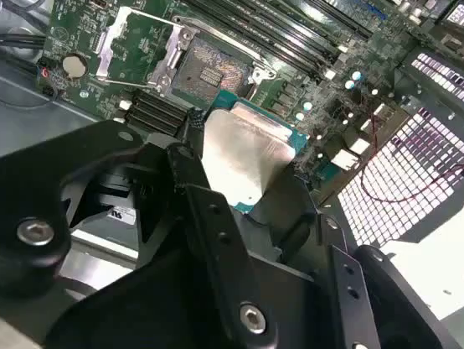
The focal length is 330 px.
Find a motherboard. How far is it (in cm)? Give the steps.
Position in the image: (145, 48)
Endpoints: (38, 78), (394, 78)
Apparent span = 394 − 38 = 356 px
Actual span ≈ 32.9 cm
Distance from the camera = focal length × actual span ÷ apparent span = 330 × 32.9 ÷ 356 = 30.5 cm
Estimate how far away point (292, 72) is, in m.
0.300
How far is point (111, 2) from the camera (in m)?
0.271
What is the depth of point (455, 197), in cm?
21.6
